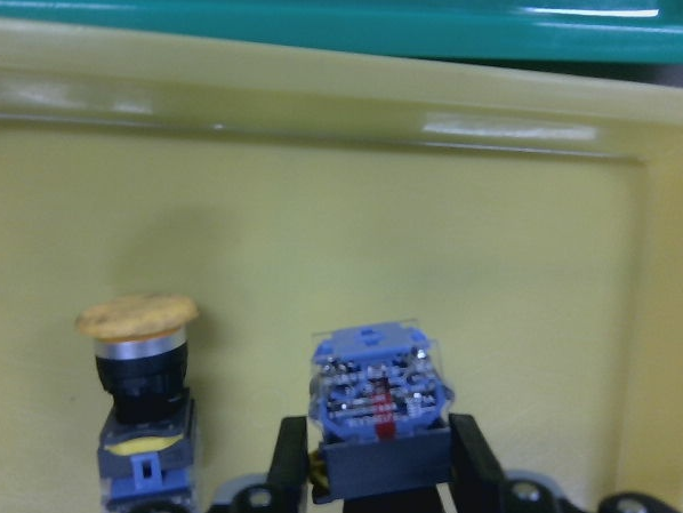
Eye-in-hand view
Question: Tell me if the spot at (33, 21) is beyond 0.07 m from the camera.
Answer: yes

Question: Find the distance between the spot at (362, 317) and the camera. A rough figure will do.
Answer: 0.22 m

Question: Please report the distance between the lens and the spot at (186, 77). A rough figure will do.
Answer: 0.16 m

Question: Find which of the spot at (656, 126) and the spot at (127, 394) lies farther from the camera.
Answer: the spot at (656, 126)

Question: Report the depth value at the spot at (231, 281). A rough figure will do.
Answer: 0.20 m

